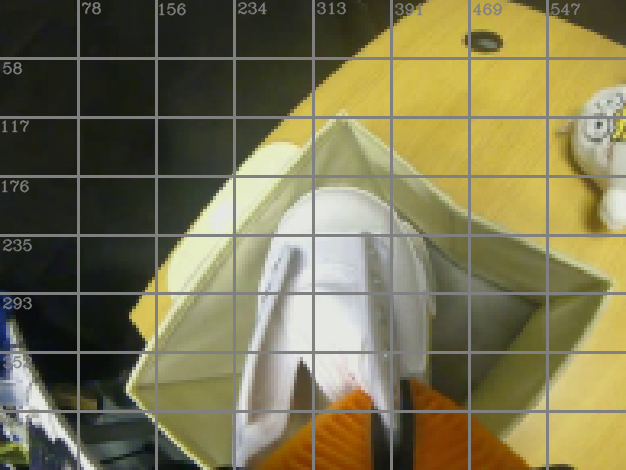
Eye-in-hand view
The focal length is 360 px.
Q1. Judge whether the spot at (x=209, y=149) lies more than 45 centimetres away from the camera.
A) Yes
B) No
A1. A) Yes

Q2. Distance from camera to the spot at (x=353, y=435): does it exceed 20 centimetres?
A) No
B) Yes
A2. A) No

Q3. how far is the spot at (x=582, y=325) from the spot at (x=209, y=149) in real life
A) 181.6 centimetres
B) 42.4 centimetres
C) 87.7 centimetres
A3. C) 87.7 centimetres

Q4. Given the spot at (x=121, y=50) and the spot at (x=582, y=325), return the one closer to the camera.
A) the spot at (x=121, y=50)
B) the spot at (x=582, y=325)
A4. B) the spot at (x=582, y=325)

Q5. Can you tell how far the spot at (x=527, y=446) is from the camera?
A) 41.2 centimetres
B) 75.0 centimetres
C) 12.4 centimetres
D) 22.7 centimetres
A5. D) 22.7 centimetres

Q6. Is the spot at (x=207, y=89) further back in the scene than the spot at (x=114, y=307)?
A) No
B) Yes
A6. A) No

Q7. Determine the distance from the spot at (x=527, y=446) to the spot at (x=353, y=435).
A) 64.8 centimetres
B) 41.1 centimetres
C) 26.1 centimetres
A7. C) 26.1 centimetres

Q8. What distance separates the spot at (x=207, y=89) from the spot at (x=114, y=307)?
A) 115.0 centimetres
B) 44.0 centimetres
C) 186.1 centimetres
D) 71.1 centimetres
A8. D) 71.1 centimetres

